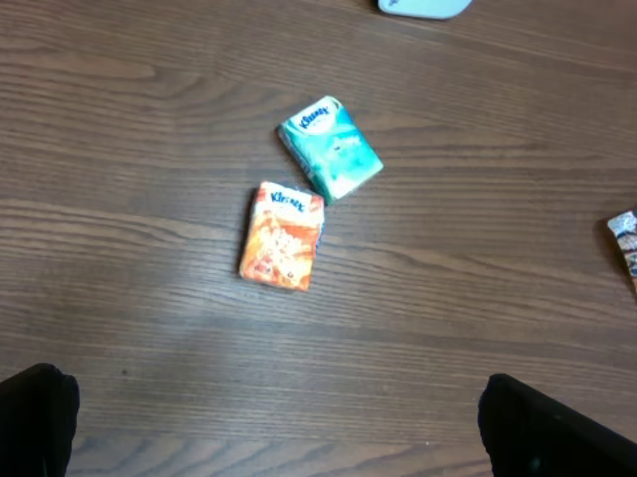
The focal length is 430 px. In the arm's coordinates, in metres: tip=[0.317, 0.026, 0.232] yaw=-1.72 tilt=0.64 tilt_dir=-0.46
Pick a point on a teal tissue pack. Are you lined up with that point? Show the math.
Teal tissue pack: pixel (321, 137)
Spot straight below the gripper: (203, 329)
Error right in the image ~ 0.085 m
Error up in the image ~ 0.150 m
Image right, in the arm's axes = (cos(yaw), sin(yaw)) = (cos(-1.72), sin(-1.72)) = (-0.149, -0.989)
Image up, in the arm's axes = (-sin(yaw), cos(yaw)) = (0.989, -0.149)
Move = error right * image right + error up * image up = 0.085 * (-0.149, -0.989) + 0.150 * (0.989, -0.149) = (0.136, -0.106) m
Goal = tip + move = (0.317, 0.026) + (0.136, -0.106) = (0.453, -0.080) m
Distance to move = sqrt(0.136**2 + (-0.106)**2) = 0.172 m
Lined up (within 0.02 m)? 0.172 >= 0.02, so no
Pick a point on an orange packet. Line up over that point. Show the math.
Orange packet: pixel (287, 220)
Spot straight below the gripper: (203, 329)
Error right in the image ~ 0.057 m
Error up in the image ~ 0.081 m
Image right, in the arm's axes = (cos(yaw), sin(yaw)) = (cos(-1.72), sin(-1.72)) = (-0.149, -0.989)
Image up, in the arm's axes = (-sin(yaw), cos(yaw)) = (0.989, -0.149)
Move = error right * image right + error up * image up = 0.057 * (-0.149, -0.989) + 0.081 * (0.989, -0.149) = (0.072, -0.068) m
Goal = tip + move = (0.317, 0.026) + (0.072, -0.068) = (0.389, -0.042) m
Distance to move = sqrt(0.072**2 + (-0.068)**2) = 0.099 m
Already lined up (within 0.02 m)? 0.099 >= 0.02, so no
